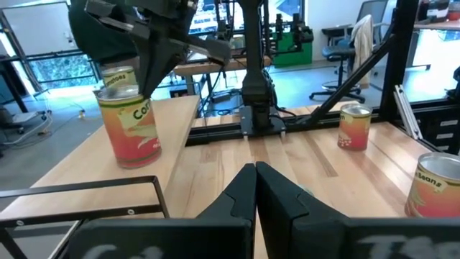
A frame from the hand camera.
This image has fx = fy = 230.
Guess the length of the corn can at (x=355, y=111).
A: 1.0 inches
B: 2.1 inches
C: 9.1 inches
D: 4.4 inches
D: 4.4 inches

